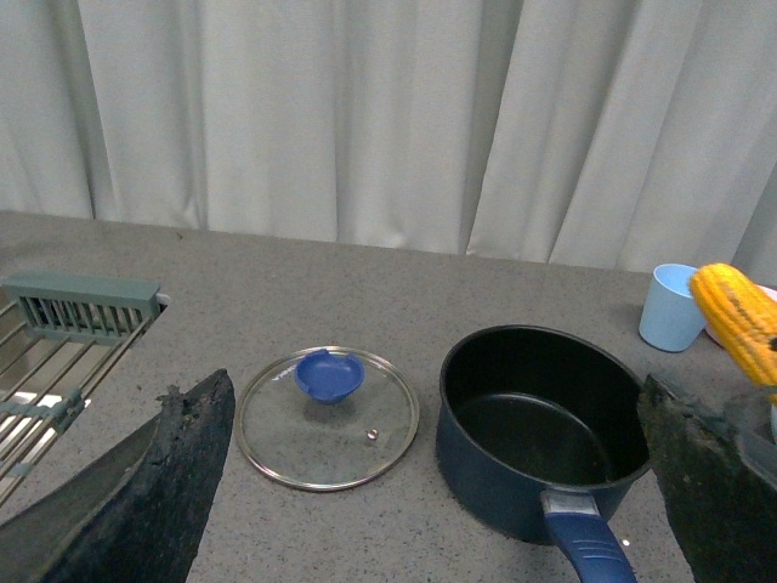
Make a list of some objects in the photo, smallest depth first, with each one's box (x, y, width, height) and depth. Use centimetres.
1. yellow corn cob: [690, 264, 87, 123], 35.0 cm
2. black cooking pot: [436, 326, 212, 256], 43.9 cm
3. glass pot lid: [236, 346, 184, 146], 45.0 cm
4. light blue cup: [639, 264, 66, 88], 54.5 cm
5. dish rack: [0, 271, 164, 234], 63.2 cm

